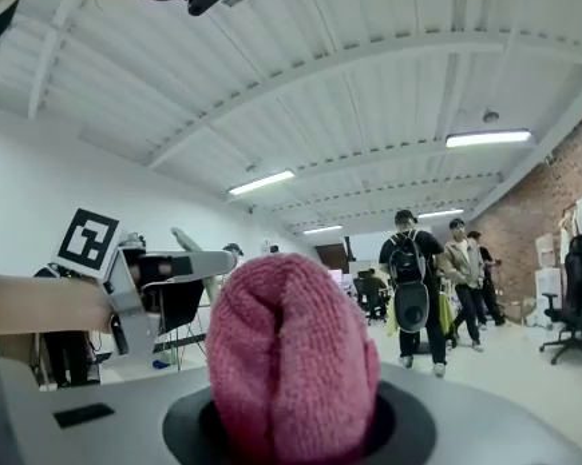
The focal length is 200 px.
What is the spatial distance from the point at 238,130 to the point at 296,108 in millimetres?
816

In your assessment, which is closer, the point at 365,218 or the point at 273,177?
the point at 273,177

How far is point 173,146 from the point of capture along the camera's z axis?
2.46m

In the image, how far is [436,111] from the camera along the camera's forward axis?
78.96 inches

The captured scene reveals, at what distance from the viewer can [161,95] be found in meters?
1.81

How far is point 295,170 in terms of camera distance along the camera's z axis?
140.21 inches

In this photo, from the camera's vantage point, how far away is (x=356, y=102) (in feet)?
6.84

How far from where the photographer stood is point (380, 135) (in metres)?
2.60

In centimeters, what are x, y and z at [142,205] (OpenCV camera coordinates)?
(-222.9, -44.9, 267.5)

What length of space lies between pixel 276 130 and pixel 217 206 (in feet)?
7.12

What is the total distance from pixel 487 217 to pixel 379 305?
356.7 centimetres

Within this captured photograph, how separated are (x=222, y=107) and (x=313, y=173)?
1818 millimetres

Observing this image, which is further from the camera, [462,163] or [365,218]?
[365,218]

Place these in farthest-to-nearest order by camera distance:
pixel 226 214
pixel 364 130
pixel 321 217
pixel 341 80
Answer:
pixel 321 217
pixel 226 214
pixel 364 130
pixel 341 80

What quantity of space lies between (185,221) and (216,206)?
83.5 centimetres

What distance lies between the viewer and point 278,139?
2.77 meters

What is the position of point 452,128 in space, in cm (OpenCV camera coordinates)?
(225.6, -153.4, 222.9)

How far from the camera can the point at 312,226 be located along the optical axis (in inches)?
245.52

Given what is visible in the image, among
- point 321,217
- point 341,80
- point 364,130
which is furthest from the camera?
point 321,217

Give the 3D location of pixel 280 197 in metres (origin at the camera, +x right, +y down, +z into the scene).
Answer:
(-0.249, -0.823, 4.654)

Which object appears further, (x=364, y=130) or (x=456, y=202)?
(x=456, y=202)

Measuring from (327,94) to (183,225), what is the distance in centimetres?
294.7

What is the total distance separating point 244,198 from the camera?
4.65 metres
